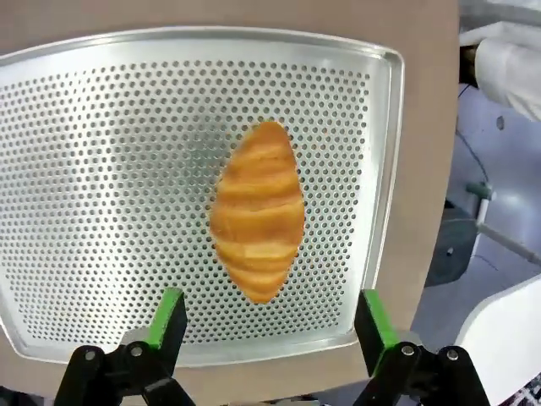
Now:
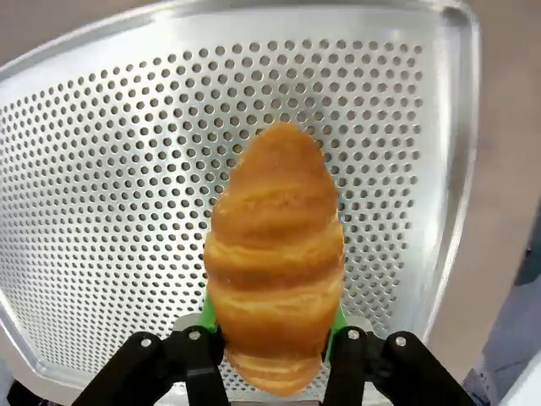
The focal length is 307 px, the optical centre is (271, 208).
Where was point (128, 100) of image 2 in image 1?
[182, 85]
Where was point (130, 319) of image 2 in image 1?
[142, 270]
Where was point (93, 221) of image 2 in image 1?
[129, 177]
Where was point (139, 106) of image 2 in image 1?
[188, 91]
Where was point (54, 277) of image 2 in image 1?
[71, 234]
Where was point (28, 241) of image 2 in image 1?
[50, 200]
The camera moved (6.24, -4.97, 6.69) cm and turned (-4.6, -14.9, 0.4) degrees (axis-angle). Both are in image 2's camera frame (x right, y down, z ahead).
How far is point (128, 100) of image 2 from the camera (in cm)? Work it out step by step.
Match in image 1: (182, 85)
Lens distortion: too large to triangulate
Depth by eye ≈ 14.1 cm
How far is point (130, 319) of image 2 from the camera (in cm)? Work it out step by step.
Match in image 1: (142, 270)
Lens distortion: too large to triangulate
Depth by eye ≈ 20.5 cm
